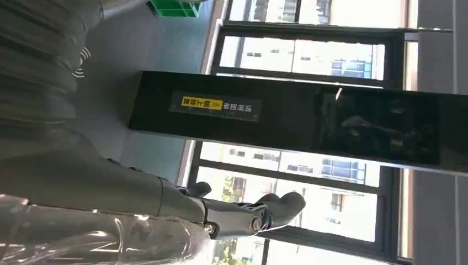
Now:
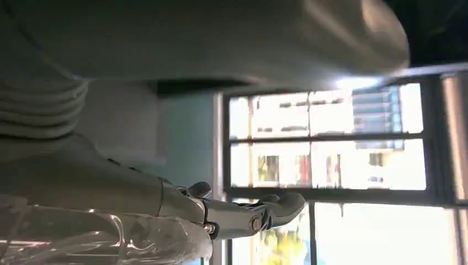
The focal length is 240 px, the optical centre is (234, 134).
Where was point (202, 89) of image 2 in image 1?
[175, 129]
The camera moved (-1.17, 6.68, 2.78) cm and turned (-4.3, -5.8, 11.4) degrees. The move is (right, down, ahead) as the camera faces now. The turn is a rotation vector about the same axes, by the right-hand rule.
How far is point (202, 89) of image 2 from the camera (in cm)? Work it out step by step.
Match in image 1: (175, 129)
Lens distortion: small
Without the rotation = (175, 129) rotated by (4.3, 5.8, -11.4) degrees = (198, 121)
Parallax in y = 121 - 89 = 32 px
Pixels from centre = 121 - 134 = -13 px
Depth = (focal length * move down - pixels from centre * move ahead) / parallax = (240 * 6.68 - (-13) * 2.78) / 32 = (1603.2 - (-36.14)) / 32 = 1639.34 / 32 = 51.2 cm
